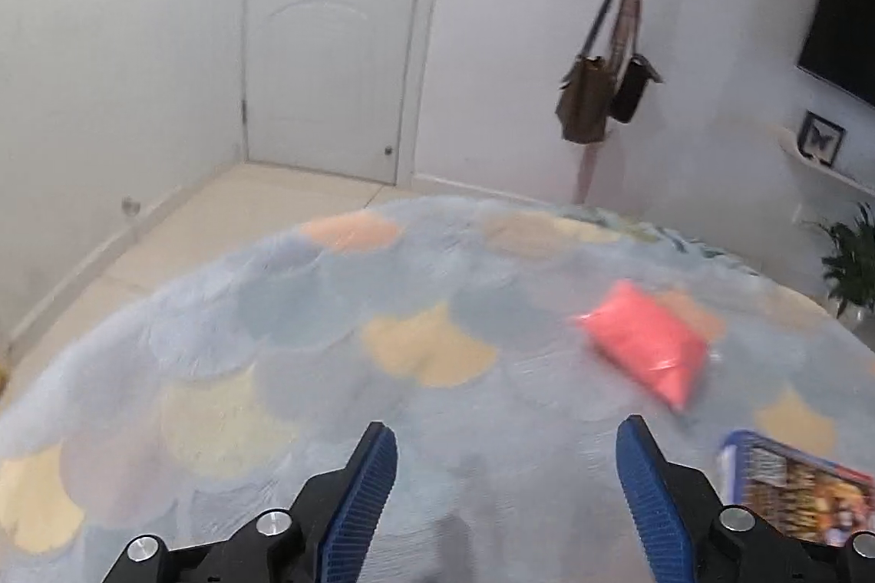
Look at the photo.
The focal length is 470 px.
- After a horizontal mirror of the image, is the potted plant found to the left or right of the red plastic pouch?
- Left.
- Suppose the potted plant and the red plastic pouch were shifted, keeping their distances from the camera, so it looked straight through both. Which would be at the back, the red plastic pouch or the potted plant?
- The potted plant.
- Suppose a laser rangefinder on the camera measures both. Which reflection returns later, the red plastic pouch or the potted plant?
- The potted plant.
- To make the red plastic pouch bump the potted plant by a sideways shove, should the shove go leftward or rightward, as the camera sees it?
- Rightward.
